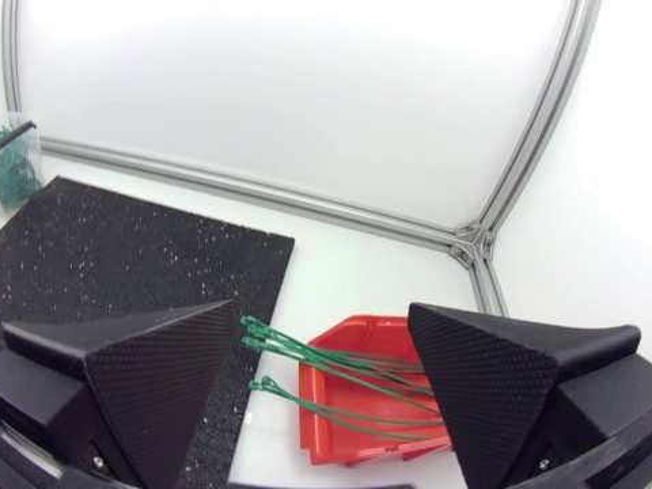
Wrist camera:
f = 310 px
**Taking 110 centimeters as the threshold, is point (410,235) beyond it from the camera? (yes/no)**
No.

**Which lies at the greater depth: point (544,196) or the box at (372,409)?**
Point (544,196) sits farther back.

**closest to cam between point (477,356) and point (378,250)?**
Point (477,356) is nearer.

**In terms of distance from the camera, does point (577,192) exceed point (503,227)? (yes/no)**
No.

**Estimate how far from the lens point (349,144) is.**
About 54.8 centimeters from the camera.

